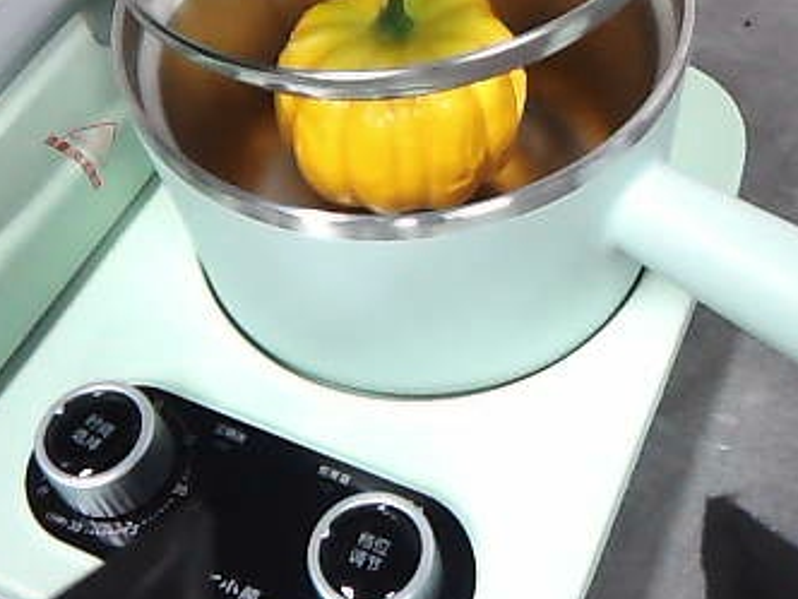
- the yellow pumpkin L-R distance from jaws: Left 2 centimetres
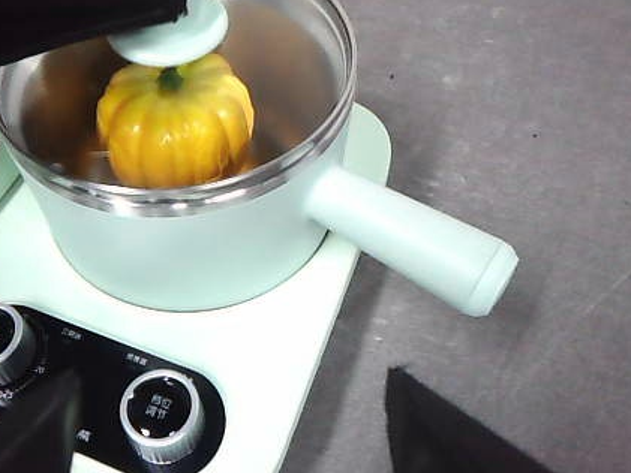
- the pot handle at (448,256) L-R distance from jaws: Right 8 centimetres
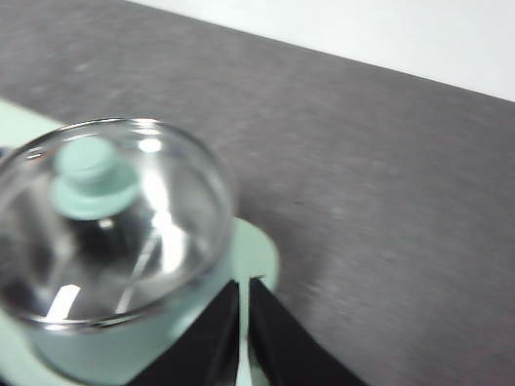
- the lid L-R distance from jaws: Left 8 centimetres
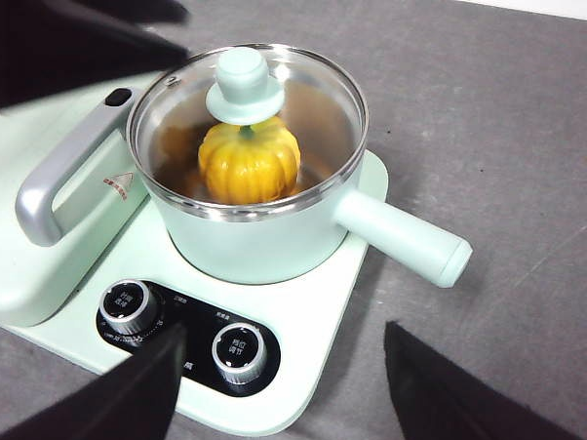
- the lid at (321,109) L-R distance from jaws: Right 3 centimetres
